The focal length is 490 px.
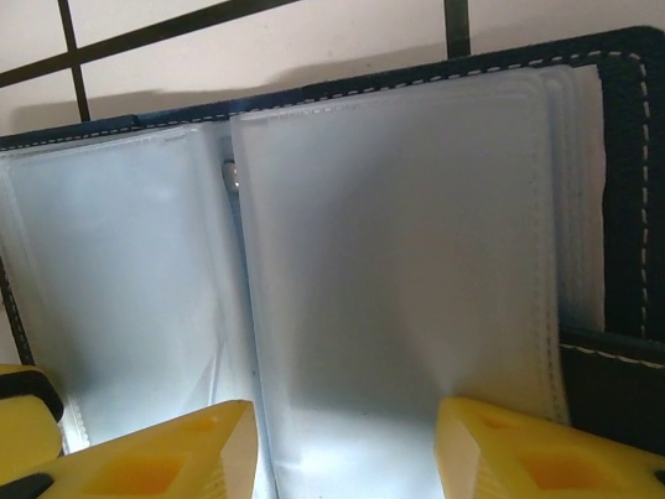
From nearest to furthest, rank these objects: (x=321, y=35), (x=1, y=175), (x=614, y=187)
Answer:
1. (x=614, y=187)
2. (x=321, y=35)
3. (x=1, y=175)

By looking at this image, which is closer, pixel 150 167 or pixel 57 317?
pixel 150 167

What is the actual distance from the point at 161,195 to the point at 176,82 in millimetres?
28

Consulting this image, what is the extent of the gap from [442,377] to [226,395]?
0.166ft

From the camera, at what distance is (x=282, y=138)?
0.284 feet

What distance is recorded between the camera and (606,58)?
68 millimetres

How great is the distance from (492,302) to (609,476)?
28 mm

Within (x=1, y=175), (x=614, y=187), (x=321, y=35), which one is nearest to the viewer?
(x=614, y=187)

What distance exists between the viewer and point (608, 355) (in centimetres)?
6.9

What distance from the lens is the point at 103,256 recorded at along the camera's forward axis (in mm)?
116

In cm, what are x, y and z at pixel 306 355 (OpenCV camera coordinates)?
(-0.5, 2.1, 9.5)

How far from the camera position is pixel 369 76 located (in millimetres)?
88

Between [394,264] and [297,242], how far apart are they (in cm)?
1.8

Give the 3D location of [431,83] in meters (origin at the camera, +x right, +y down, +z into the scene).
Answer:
(0.015, -0.026, 0.076)

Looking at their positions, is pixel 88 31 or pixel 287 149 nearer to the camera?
pixel 287 149

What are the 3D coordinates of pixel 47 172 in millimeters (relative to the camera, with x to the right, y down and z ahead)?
(-67, -18, 115)

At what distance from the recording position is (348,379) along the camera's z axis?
3.65 inches

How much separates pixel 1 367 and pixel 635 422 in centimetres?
14.9

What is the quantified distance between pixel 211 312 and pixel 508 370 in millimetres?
61

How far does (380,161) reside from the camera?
79 millimetres

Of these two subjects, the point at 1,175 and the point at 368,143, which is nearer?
the point at 368,143

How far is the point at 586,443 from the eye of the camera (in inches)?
2.74

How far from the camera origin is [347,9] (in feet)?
0.290
